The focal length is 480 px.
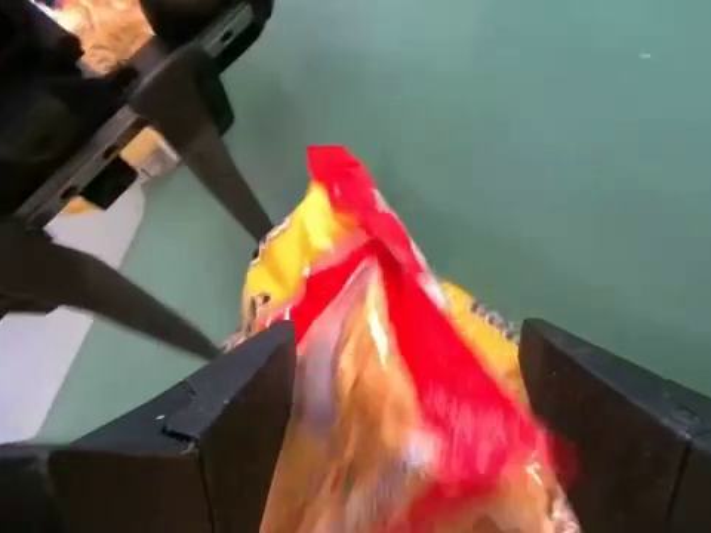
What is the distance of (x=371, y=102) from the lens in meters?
0.184

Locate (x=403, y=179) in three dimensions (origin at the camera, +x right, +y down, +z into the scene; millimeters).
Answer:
(17, -30, 167)

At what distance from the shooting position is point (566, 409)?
0.087 m

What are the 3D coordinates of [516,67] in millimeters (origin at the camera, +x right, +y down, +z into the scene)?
(48, -59, 142)

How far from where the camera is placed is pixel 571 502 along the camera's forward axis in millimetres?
86

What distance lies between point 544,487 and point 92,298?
0.141 m

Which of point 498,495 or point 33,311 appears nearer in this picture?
point 498,495

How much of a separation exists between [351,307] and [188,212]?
0.184 m

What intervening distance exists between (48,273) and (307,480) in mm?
107

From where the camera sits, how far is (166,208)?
0.949ft

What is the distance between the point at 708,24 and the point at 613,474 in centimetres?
10.4

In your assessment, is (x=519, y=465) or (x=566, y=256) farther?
(x=566, y=256)

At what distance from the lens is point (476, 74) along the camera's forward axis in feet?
0.496

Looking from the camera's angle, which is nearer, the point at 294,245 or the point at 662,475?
the point at 662,475

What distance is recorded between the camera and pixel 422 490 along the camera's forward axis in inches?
3.60

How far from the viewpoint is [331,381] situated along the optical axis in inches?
4.16

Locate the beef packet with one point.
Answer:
(394, 370)

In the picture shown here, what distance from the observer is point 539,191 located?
5.17 inches
